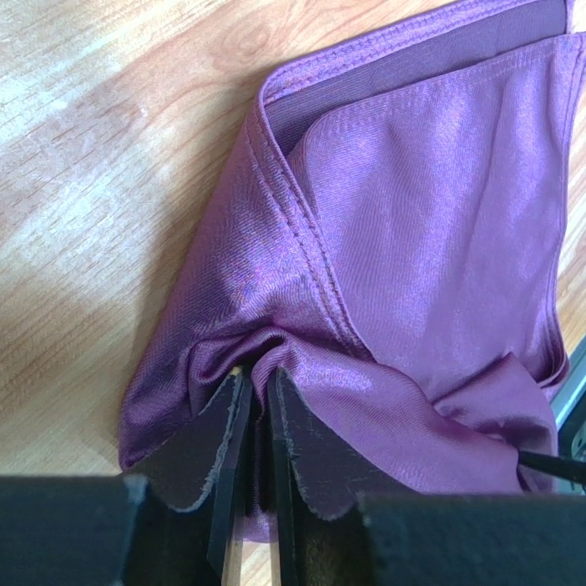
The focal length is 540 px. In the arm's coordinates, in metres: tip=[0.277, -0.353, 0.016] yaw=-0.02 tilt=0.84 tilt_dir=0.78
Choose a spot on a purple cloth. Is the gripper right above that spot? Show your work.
Purple cloth: pixel (370, 272)
Where the gripper would land: (239, 364)
Offset right in the picture ≈ 0.056 m
Offset up in the picture ≈ 0.019 m
Picture right, in the arm's axes = (cos(yaw), sin(yaw)) = (cos(-0.02), sin(-0.02)) = (1.000, -0.020)
Picture up, in the arm's axes = (-sin(yaw), cos(yaw)) = (0.020, 1.000)
Move = offset right × picture right + offset up × picture up = 0.056 × (1.000, -0.020) + 0.019 × (0.020, 1.000) = (0.056, 0.018) m
New position = tip + move = (0.277, -0.353) + (0.056, 0.018) = (0.333, -0.335) m
Distance to move = √(0.056² + 0.018²) = 0.059 m
Lined up (within 0.02 m)? 0.059 ≥ 0.02, so no
